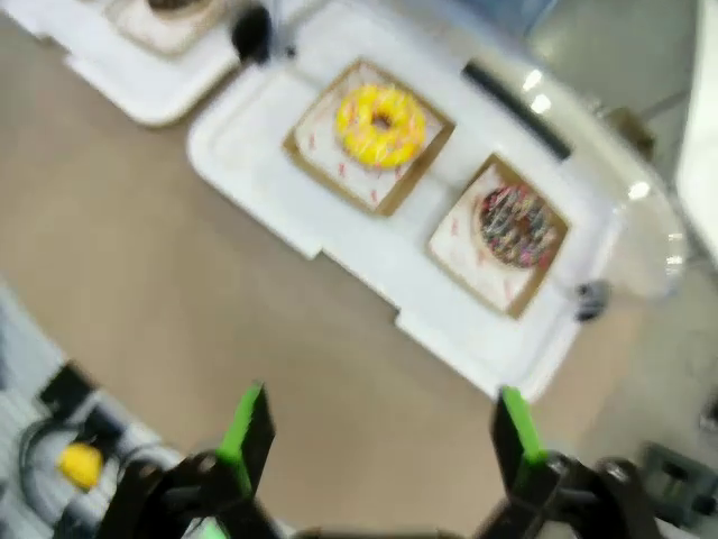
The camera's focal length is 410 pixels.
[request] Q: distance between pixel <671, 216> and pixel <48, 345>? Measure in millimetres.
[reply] About 772mm
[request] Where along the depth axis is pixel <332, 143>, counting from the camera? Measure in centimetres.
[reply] About 41.1cm
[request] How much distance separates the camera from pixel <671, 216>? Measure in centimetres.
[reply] About 28.6cm
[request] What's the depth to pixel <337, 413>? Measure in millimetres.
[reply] About 396mm
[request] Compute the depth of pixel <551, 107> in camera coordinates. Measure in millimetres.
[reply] About 248mm
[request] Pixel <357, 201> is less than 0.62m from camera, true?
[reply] Yep
